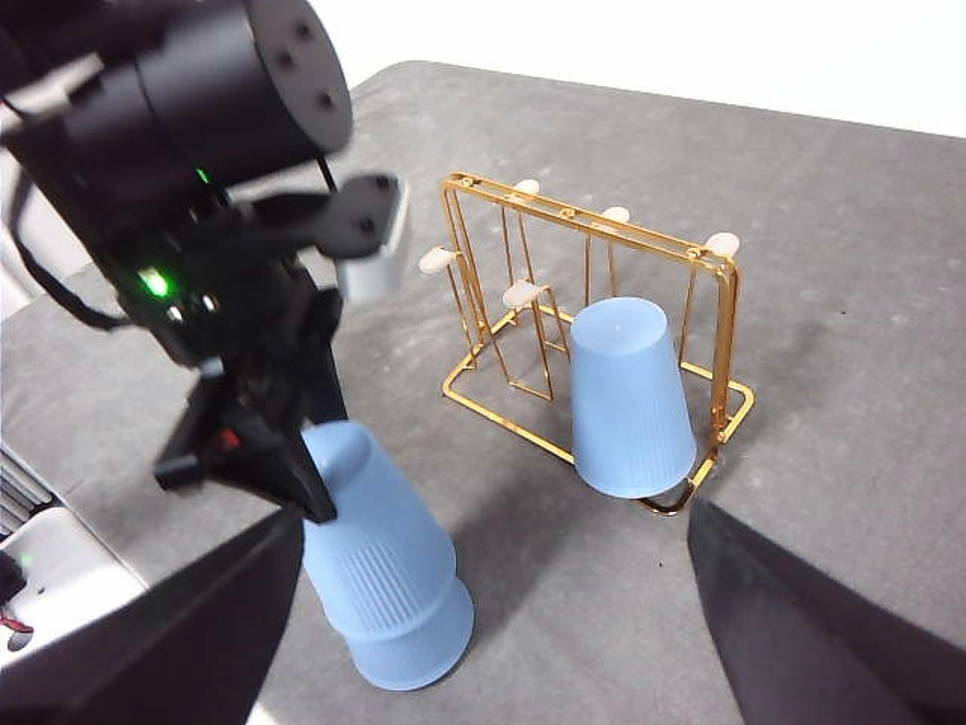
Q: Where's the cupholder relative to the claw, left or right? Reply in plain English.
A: The answer is right.
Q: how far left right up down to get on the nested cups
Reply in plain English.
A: It needs 6.2 cm left and 15.0 cm down.
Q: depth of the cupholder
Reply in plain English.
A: Roughly 43.3 cm from the viewpoint.
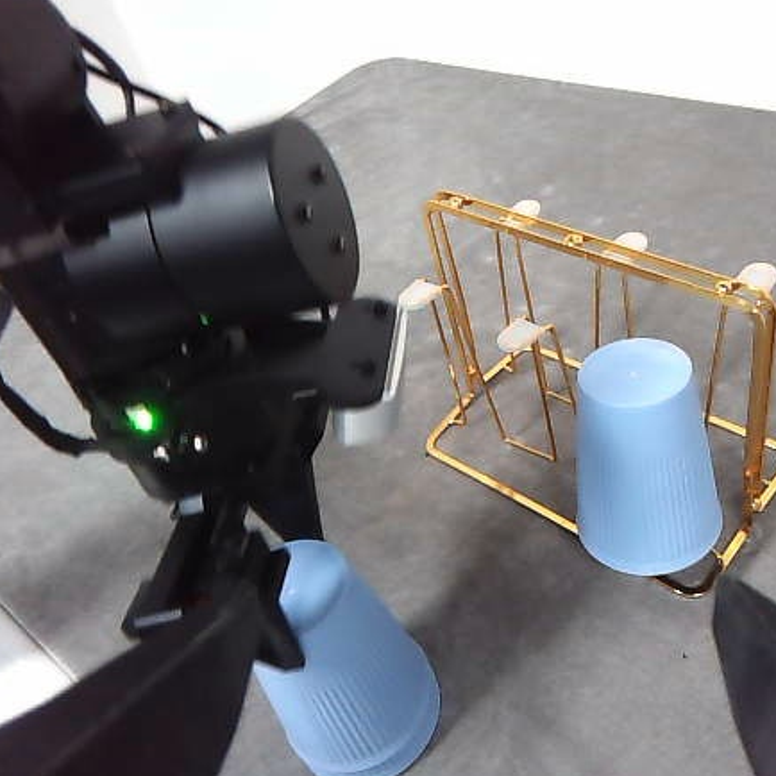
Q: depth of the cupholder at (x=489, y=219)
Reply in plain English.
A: Roughly 46.5 cm from the viewpoint.
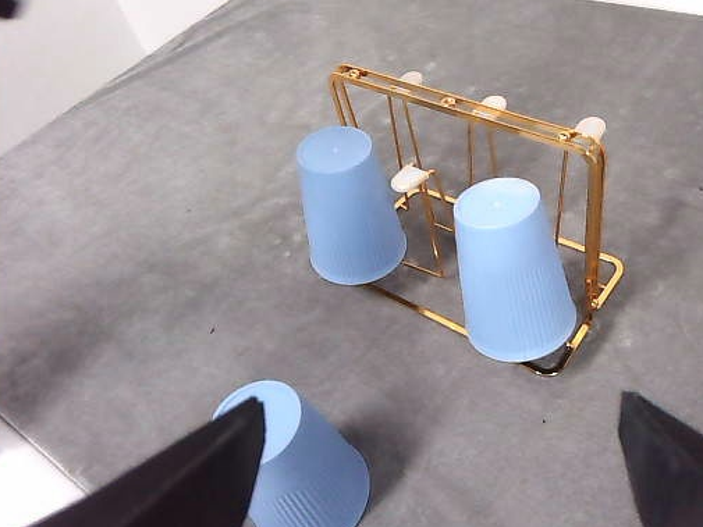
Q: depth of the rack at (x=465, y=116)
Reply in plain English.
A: Roughly 42.0 cm from the viewpoint.
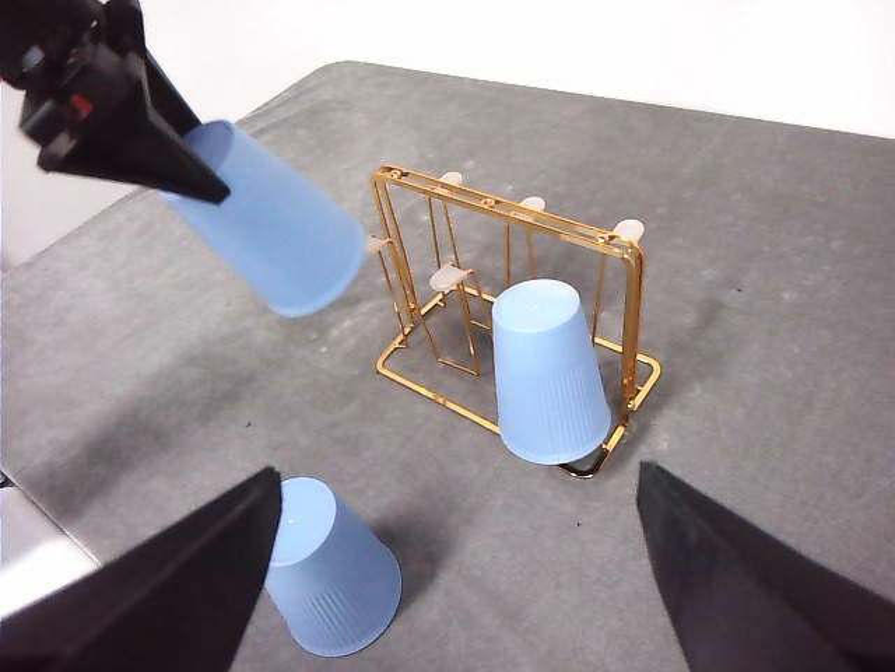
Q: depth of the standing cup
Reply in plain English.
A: Roughly 36.4 cm from the viewpoint.
